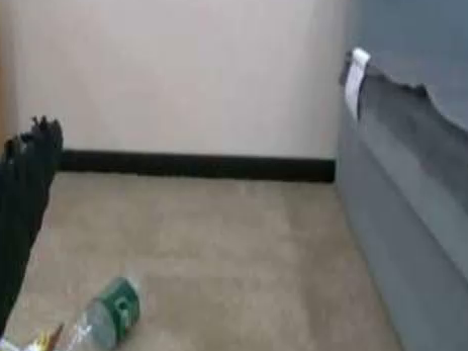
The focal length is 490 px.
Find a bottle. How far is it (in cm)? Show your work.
Position in the image: (112, 313)
Endpoints: (75, 322), (111, 350)
Apparent size = √((111 − 75)² + (350 − 322)²) = 46 px
Physical size ≈ 6.1 cm
Depth = focal length × physical size ÷ apparent size = 490 × 6.1 ÷ 46 = 65.0 cm
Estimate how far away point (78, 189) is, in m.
1.213
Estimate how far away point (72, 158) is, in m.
1.296
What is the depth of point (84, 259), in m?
0.940
